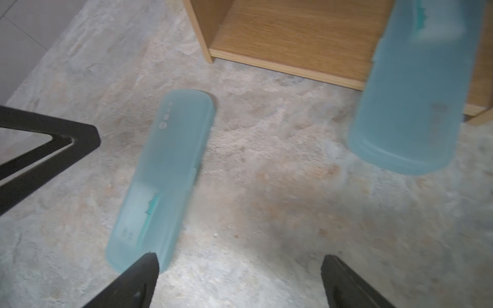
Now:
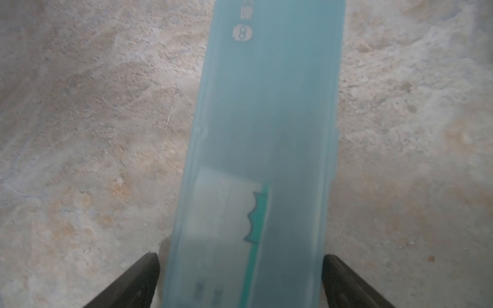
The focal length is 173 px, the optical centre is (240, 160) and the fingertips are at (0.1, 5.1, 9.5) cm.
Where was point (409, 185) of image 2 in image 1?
[234, 198]
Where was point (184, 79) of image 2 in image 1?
[145, 141]
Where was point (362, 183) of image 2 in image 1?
[212, 195]
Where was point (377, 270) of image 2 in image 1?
[210, 239]
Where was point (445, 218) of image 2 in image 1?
[247, 216]
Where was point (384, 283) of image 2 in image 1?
[212, 246]
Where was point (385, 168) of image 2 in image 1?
[224, 188]
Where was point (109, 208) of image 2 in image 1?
[103, 197]
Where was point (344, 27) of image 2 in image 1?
[218, 118]
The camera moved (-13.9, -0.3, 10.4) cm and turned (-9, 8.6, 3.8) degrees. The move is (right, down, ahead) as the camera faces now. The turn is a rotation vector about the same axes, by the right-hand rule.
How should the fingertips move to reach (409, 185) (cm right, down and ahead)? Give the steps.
Match in image 1: (234, 198)
Lens distortion: small
Corrected for the turn = (234, 198) rotated by (9, -8.6, -3.8) degrees = (210, 172)
Shift in x = 210 - 409 = -199 px
Pixels from centre = 210 - 240 = -30 px
Depth = (focal length · move right - pixels from centre · move ahead) / shift = (173 · (-13.9) - (-30) · 10.4) / (-199) = (-2404.7 - (-312)) / (-199) = -2092.7 / (-199) = 10.5 cm
Right of the camera = (x - centre x) · depth / focal length = (409 - 240) · 10.5 / 173 = 10.3 cm
Down from the camera = (y - centre y) · depth / focal length = (185 - 160) · 10.5 / 173 = 1.5 cm
Offset = (right, down, depth) - fingertips = (10.3, 1.5, 10.5) - (0.1, 5.1, 9.5) = (10.2, -3.6, 1.0) cm
Between the fingers? no
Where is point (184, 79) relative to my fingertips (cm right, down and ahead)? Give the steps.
Match in image 1: (145, 141)
Lens distortion: small
Corrected for the turn = (145, 141) rotated by (9, -8.6, -3.8) degrees = (102, 117)
Shift in x = 102 - 184 = -82 px
Pixels from centre = 102 - 240 = -138 px
Depth = (focal length · move right - pixels from centre · move ahead) / shift = (173 · (-13.9) - (-138) · 10.4) / (-82) = (-2404.7 - (-1435.2)) / (-82) = -969.5 / (-82) = 11.8 cm
Right of the camera ≈ -3.8 cm
Down from the camera ≈ -5.1 cm
Offset = (right, down, depth) - fingertips = (-3.8, -5.1, 11.8) - (0.1, 5.1, 9.5) = (-3.9, -10.2, 2.3) cm
Between the fingers? no
